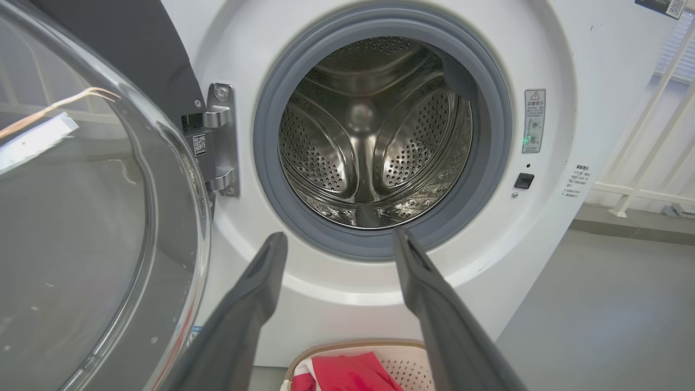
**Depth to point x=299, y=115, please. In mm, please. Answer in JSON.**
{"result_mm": 617}

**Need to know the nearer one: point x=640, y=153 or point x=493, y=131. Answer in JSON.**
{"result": "point x=493, y=131"}

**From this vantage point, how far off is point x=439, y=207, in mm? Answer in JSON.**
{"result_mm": 434}

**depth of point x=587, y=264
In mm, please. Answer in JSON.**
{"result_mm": 1022}

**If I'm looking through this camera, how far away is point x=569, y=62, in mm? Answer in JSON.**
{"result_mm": 286}

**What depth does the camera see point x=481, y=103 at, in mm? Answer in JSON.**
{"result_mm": 335}

